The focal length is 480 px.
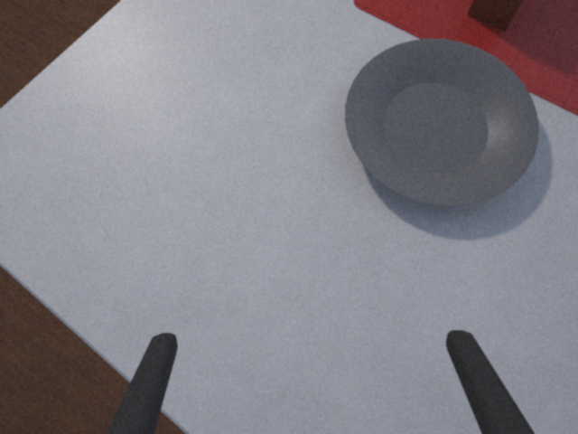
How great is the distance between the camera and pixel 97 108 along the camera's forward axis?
397 mm

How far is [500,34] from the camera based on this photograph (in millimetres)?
413

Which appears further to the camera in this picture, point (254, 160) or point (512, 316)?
point (254, 160)

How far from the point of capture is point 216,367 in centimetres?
32.5

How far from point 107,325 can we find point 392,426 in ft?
0.669

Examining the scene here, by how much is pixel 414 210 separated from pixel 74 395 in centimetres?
114.4

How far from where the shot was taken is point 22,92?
40.4 centimetres

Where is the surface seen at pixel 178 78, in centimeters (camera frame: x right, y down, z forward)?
(-9.3, -11.7, 40.5)

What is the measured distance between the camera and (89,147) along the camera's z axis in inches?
15.14

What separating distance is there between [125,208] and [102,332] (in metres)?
0.092

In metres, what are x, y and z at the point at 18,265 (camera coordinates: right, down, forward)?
(-0.198, 0.035, 0.352)

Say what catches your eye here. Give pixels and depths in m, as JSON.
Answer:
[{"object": "plate", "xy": [442, 122], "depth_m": 0.380}]

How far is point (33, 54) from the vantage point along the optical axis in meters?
1.563

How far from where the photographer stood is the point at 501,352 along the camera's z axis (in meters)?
0.325

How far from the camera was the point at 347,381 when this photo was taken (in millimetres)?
321

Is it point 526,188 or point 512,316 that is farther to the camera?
point 526,188

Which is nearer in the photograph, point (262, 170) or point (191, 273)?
point (191, 273)

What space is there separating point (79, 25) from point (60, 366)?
42.79 inches
